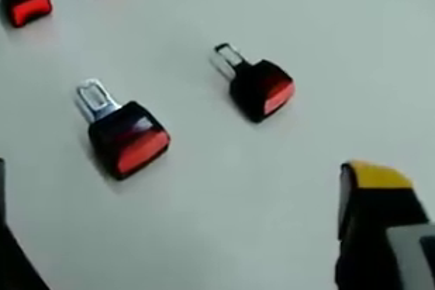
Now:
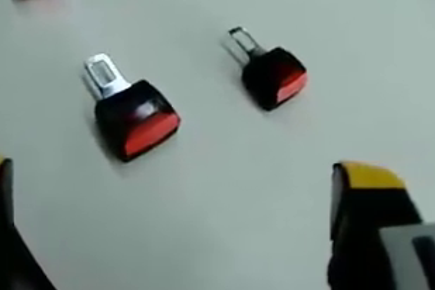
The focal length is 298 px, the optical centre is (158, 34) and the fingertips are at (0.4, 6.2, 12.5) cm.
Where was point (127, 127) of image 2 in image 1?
[119, 146]
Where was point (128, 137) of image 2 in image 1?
[121, 156]
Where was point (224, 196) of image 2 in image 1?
[218, 207]
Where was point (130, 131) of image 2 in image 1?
[122, 150]
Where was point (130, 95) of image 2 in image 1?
[121, 116]
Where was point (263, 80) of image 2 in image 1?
[251, 93]
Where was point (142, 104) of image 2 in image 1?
[133, 125]
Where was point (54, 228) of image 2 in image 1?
[54, 244]
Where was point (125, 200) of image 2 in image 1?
[121, 215]
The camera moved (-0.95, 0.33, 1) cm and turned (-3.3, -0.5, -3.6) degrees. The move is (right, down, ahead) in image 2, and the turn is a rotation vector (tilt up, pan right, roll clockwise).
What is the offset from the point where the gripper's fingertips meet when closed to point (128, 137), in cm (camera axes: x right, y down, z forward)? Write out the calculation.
Same point in image 1: (121, 156)
Lens distortion: too large to triangulate
Estimated depth: about 18.8 cm
Right of the camera: about -1.9 cm
Down from the camera: about 6.8 cm
From the fingertips = (right, down, depth) - fingertips = (-1.9, 6.8, 18.8) - (0.4, 6.2, 12.5) = (-2.3, 0.6, 6.3) cm
Would the fingertips close on that exact spot? no
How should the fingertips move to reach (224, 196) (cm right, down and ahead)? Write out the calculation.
Same point in image 1: (218, 207)
Lens distortion: too large to triangulate
Estimated depth: about 18.7 cm
Right of the camera: about 4.7 cm
Down from the camera: about 11.6 cm
From the fingertips = (right, down, depth) - fingertips = (4.7, 11.6, 18.7) - (0.4, 6.2, 12.5) = (4.3, 5.4, 6.2) cm
Would the fingertips close on that exact spot? no
